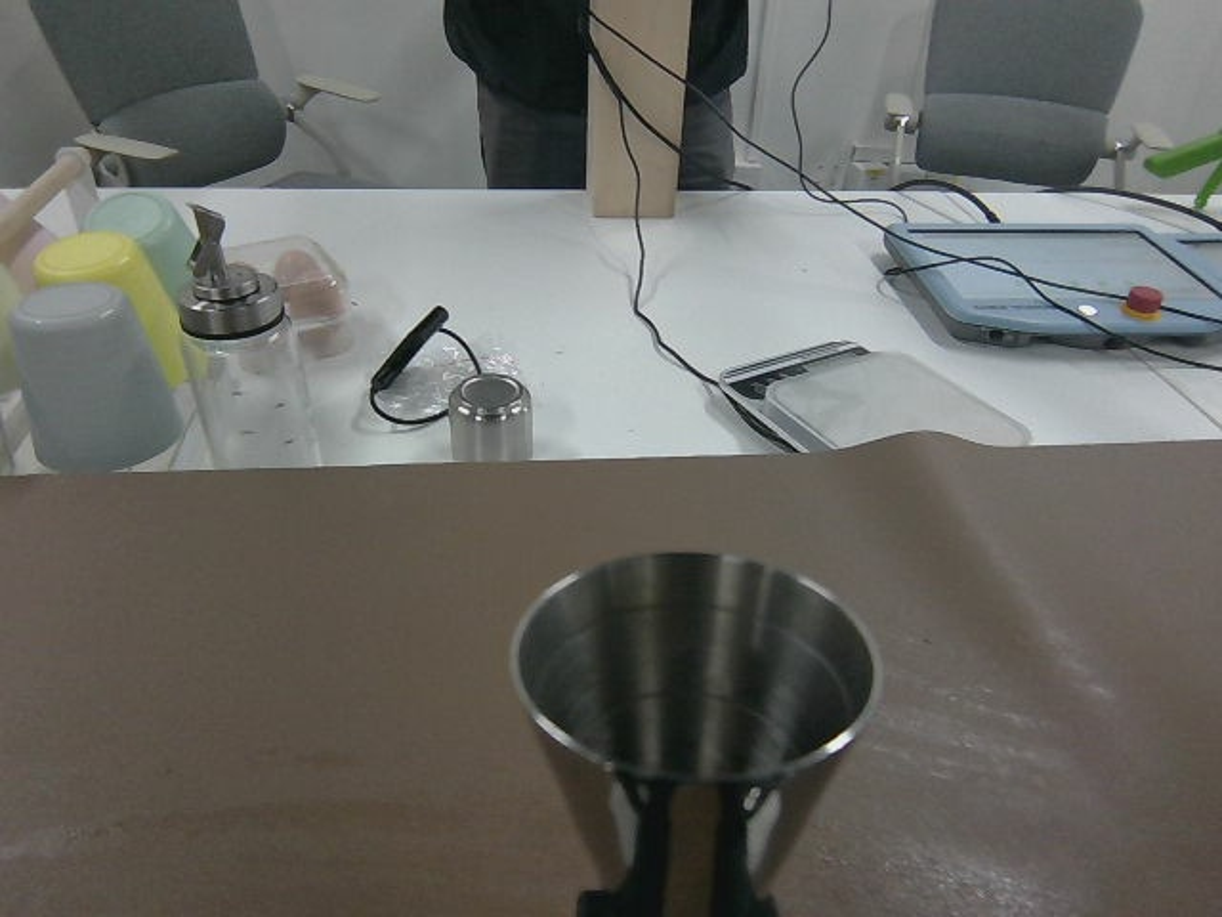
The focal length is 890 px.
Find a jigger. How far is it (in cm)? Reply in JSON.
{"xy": [697, 688], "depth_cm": 16.9}
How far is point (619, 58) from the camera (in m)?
0.91
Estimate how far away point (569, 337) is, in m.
0.78
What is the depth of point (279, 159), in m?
2.02
